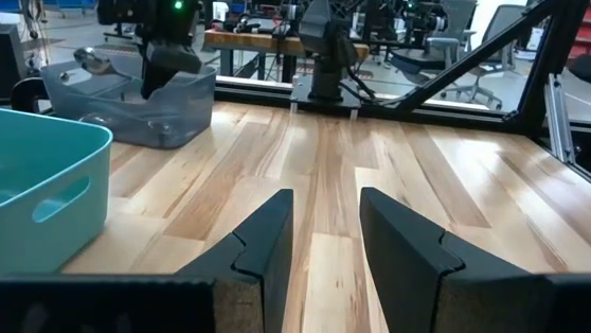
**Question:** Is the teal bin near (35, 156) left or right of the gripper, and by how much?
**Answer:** 24.2 cm to the left.

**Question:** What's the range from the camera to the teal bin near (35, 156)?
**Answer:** 29.7 cm.

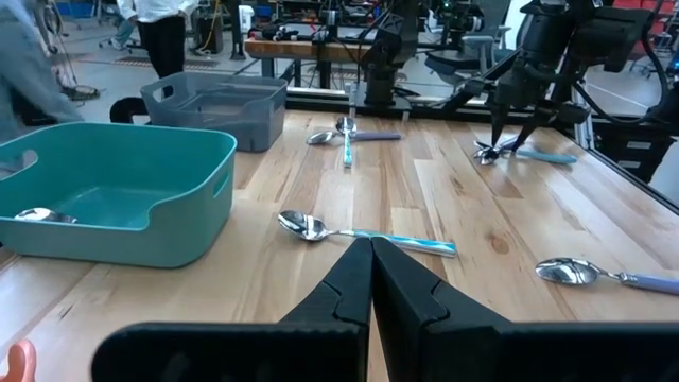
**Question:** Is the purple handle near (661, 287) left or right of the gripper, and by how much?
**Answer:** 27.5 cm to the right.

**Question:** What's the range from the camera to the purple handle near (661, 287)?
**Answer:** 30.4 cm.

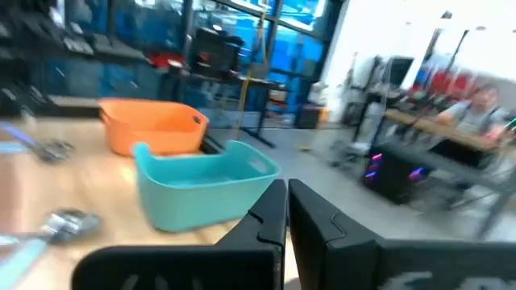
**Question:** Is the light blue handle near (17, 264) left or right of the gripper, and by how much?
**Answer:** 25.4 cm to the left.

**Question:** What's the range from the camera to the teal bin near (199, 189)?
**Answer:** 31.3 cm.

